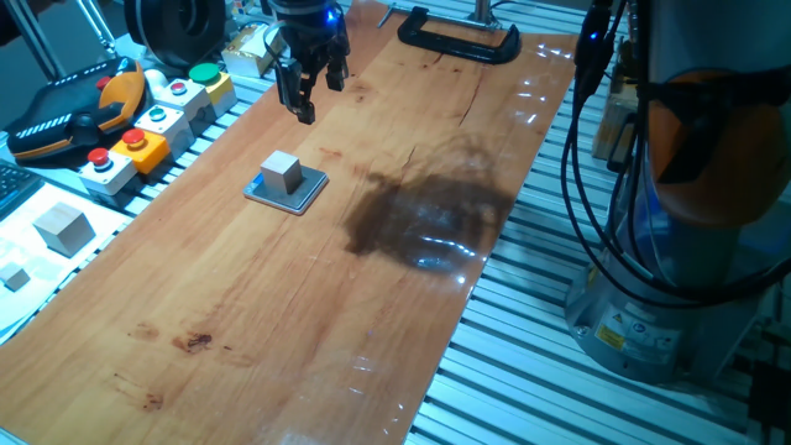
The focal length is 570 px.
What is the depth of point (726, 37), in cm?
45.2
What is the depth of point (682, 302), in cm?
66.4
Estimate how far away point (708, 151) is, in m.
0.483
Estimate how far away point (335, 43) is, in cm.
83.8
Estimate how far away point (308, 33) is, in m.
0.717
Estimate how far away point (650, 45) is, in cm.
50.0
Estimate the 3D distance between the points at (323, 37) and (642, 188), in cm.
42.8
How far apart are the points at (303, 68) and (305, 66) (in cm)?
0.5
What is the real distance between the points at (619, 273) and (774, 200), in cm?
22.7
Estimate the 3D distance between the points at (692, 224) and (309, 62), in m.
0.501
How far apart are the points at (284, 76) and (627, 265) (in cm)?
48.9
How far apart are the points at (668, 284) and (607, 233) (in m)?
0.100
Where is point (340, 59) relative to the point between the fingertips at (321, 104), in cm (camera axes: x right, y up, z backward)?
2.9, 6.1, 1.7
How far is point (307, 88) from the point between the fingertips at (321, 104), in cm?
7.5
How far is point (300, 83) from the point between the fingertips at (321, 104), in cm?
7.5
